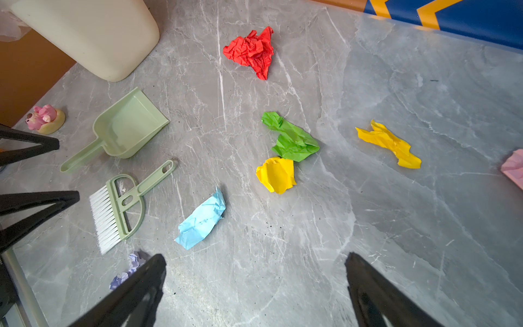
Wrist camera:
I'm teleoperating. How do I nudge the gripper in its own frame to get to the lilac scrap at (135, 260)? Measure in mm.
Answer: left: 172mm, down: 157mm, forward: 116mm
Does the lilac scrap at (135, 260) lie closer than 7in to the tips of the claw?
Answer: no
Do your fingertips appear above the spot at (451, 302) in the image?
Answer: yes
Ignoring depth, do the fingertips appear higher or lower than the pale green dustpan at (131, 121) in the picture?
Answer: lower
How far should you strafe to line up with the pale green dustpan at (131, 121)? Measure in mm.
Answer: left: 248mm
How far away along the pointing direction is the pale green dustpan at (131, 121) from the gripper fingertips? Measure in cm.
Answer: 30.8cm
